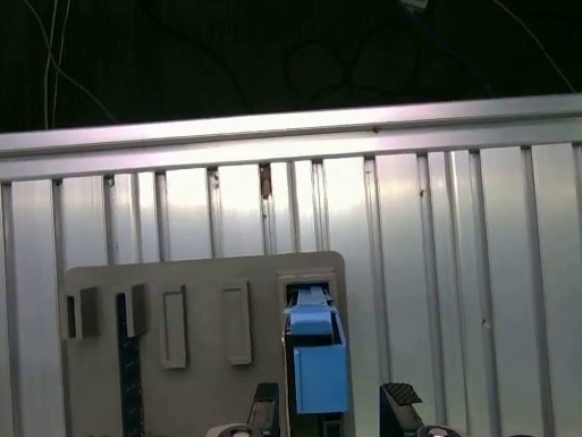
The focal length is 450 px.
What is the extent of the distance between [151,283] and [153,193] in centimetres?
6.8

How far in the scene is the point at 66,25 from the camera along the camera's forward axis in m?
1.230

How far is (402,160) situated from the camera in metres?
0.341

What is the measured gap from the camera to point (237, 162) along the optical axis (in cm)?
34.5

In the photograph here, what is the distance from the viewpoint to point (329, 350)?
17.6cm

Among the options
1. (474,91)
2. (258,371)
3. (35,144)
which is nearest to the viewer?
(258,371)

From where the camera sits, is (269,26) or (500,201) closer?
(500,201)

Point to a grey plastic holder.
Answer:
(202, 325)

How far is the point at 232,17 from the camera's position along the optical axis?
1.209m

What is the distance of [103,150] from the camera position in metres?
0.347

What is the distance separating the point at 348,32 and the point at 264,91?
272 millimetres

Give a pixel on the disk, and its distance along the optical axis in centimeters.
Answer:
(315, 369), 17.5 centimeters

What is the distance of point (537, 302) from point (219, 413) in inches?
9.85

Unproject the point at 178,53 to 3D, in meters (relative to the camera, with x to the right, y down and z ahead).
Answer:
(-0.299, -0.438, 1.212)

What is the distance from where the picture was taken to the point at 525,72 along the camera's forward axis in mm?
1178

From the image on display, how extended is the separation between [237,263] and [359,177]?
111 mm

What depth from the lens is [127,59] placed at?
1.218m

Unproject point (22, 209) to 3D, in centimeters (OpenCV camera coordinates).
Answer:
(-20.6, -0.7, 34.7)

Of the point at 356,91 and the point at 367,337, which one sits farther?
the point at 356,91
